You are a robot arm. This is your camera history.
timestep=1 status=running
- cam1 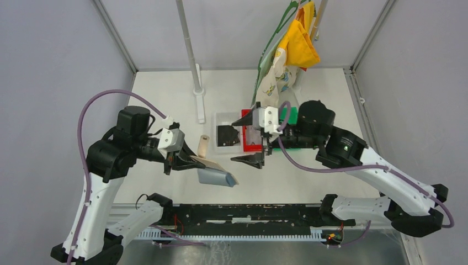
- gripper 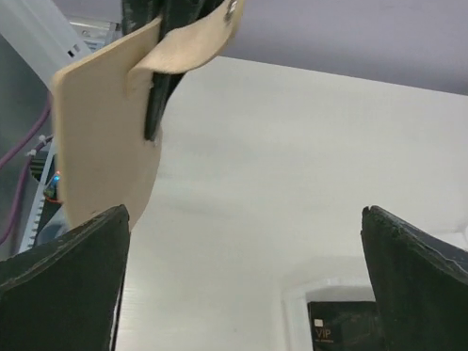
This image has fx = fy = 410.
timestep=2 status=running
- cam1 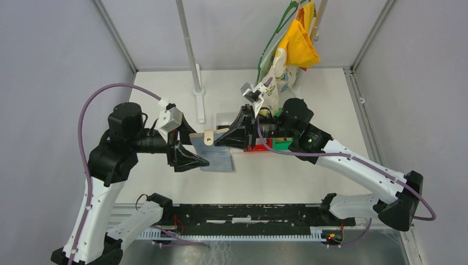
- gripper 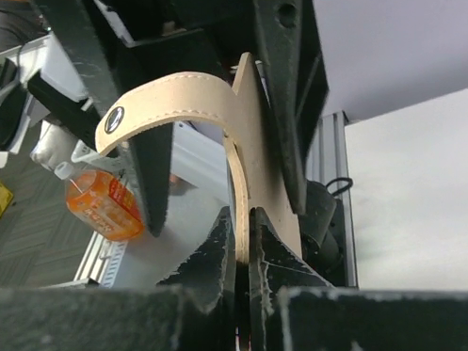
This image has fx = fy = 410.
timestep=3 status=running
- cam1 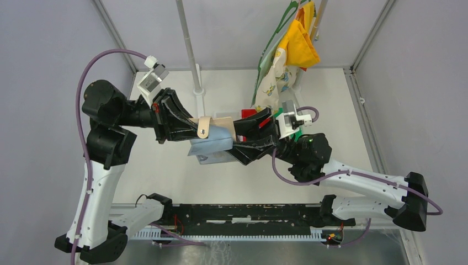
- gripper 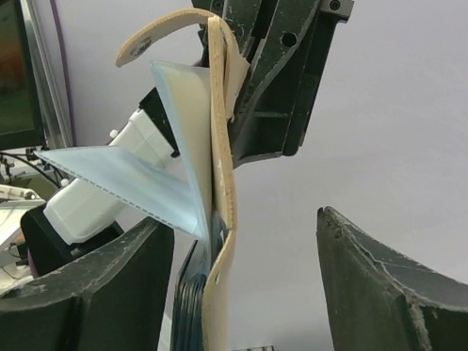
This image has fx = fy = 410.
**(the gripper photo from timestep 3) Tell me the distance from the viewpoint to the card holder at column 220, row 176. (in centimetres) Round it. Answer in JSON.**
{"result_cm": 14}

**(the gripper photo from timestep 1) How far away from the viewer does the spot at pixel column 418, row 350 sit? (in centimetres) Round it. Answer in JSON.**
{"result_cm": 10}

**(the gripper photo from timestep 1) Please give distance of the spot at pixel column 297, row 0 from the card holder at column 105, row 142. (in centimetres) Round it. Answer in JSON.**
{"result_cm": 64}

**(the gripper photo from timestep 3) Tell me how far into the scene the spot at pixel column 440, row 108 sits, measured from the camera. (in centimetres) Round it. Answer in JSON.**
{"result_cm": 67}

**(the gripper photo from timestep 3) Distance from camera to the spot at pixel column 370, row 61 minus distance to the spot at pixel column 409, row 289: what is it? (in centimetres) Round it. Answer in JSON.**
{"result_cm": 58}

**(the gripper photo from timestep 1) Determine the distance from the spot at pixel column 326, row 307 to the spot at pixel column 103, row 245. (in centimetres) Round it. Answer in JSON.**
{"result_cm": 48}

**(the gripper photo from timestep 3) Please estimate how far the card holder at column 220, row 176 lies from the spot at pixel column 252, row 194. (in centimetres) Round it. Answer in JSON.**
{"result_cm": 59}

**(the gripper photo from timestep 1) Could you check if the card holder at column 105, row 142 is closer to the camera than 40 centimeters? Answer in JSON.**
{"result": true}

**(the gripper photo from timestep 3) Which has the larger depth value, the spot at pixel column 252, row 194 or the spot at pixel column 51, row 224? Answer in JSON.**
{"result": "spot at pixel column 252, row 194"}

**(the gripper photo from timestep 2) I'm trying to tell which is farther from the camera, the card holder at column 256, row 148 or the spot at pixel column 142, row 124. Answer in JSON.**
{"result": "card holder at column 256, row 148"}

